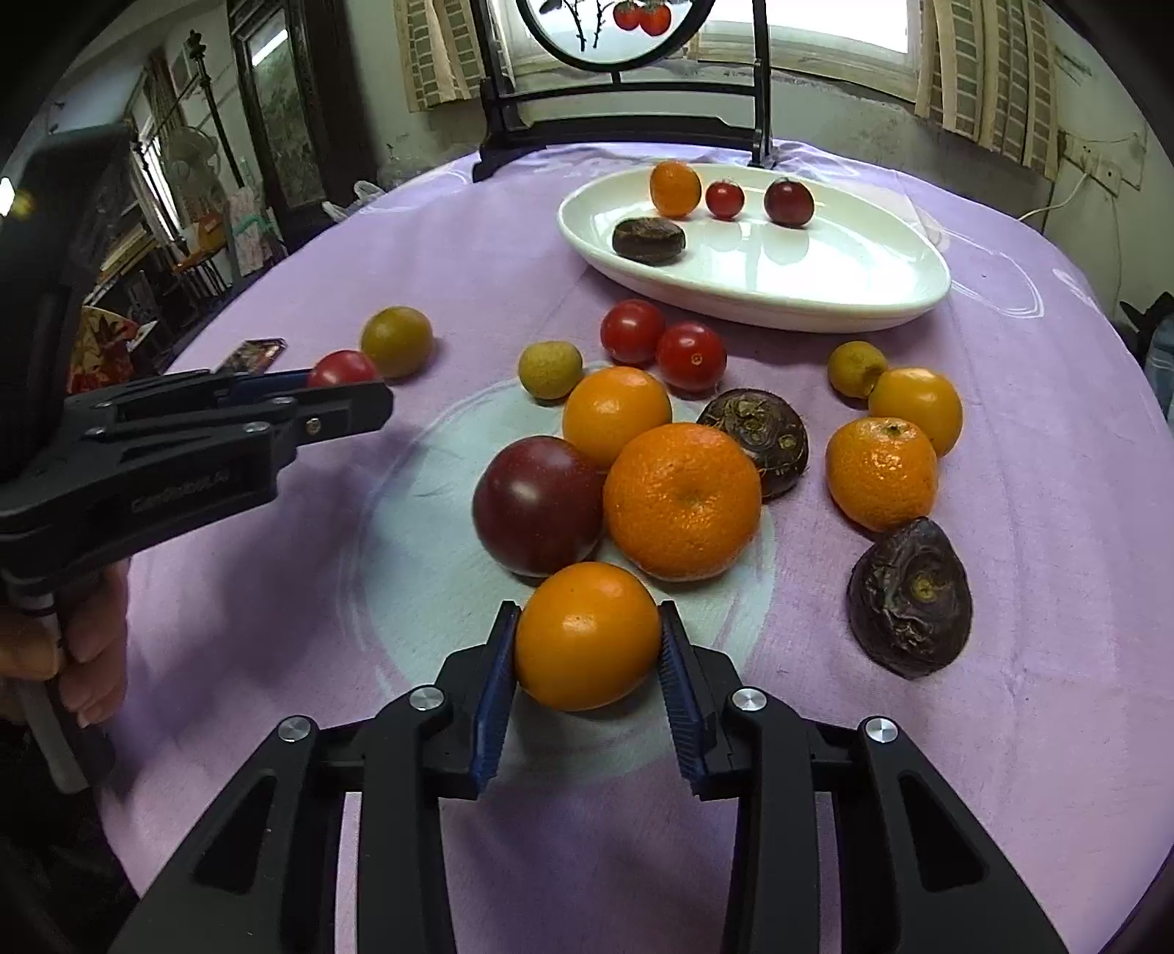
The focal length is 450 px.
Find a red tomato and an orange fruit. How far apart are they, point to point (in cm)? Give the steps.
Red tomato: pixel (633, 326), depth ~ 18.2 cm
Orange fruit: pixel (682, 492), depth ~ 11.5 cm
Offset across the image ~ 7.2 cm
Depth offset = 18.2 - 11.5 = 6.7 cm
Distance = sqrt(offset across the image**2 + depth offset**2) = sqrt(7.2**2 + 6.7**2) = 9.8 cm
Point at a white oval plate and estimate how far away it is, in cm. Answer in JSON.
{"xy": [858, 269], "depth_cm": 22.8}
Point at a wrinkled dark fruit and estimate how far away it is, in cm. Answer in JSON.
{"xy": [910, 610], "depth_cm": 9.9}
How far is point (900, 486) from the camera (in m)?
0.117
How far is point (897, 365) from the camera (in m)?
0.183
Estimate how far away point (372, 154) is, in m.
1.127
